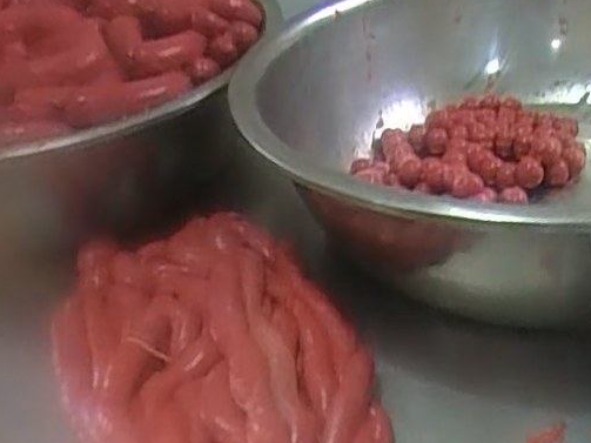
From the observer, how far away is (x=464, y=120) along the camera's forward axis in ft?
3.838

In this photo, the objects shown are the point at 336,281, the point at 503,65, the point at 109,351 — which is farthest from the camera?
the point at 503,65

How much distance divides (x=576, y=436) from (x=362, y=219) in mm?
329

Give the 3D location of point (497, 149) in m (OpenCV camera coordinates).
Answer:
(0.289, -0.103, 1.054)

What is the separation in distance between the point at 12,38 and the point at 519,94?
743mm

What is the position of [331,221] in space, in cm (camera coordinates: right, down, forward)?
(4.4, 0.0, 88.4)

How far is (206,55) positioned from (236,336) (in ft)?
1.416

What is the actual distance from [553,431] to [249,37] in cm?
66.9

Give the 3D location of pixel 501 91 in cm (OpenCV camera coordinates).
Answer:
(33.9, -21.6, 121.6)

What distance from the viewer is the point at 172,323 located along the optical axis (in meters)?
0.804

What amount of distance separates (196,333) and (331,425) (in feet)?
0.613

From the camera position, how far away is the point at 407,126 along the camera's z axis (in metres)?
1.153

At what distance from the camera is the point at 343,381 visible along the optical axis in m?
0.724

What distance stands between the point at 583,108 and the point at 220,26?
56.0 cm

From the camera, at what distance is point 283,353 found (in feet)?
2.498

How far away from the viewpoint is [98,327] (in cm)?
85.6

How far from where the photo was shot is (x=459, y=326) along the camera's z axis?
2.584 ft

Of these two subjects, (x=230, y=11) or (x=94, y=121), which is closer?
(x=94, y=121)

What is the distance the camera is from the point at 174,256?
888 millimetres

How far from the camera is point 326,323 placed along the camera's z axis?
78.6 centimetres

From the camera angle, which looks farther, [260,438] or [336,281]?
[336,281]

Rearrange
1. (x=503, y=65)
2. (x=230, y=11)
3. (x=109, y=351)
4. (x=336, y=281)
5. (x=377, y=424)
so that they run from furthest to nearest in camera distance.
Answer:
1. (x=503, y=65)
2. (x=230, y=11)
3. (x=336, y=281)
4. (x=109, y=351)
5. (x=377, y=424)

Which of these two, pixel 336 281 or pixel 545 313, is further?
pixel 336 281
